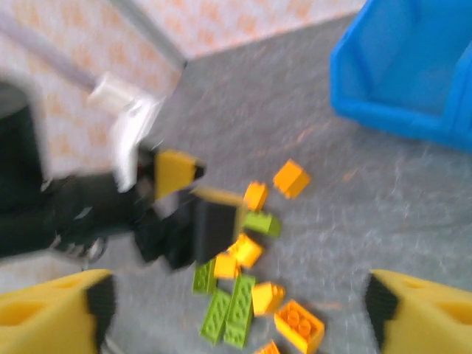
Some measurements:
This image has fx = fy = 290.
Which direction, left or right, do you sweep the green lego @ column 203, row 278 to get it farther from the gripper, as the camera sees it?
=> left
To extend this photo's scene beyond the gripper, continuing away from the green lego @ column 203, row 278, should I add canvas on the left or right edge?
=> right
